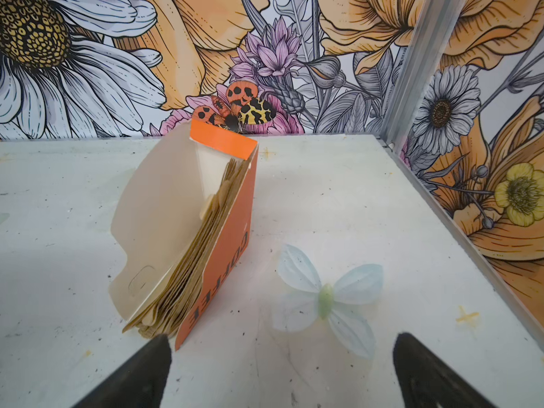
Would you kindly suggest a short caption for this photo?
Open box of brown papers before a floral backdrop
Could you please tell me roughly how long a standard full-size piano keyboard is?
A standard 88-key piano keyboard is roughly 1.2 metres, or about 4 feet, long.
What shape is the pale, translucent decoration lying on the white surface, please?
A butterfly
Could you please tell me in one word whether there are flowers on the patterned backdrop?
Yes
Give me the depth of the surface at column 114, row 334.
181 mm
For this image, is the camera closer to the filter box at pixel column 160, row 218 or not, when compared with the surface at column 477, row 240? Write 1 for yes and 0 for no.
1
Of the surface at column 165, row 161 and the surface at column 119, row 112, which is a longer way from the camera?
the surface at column 119, row 112
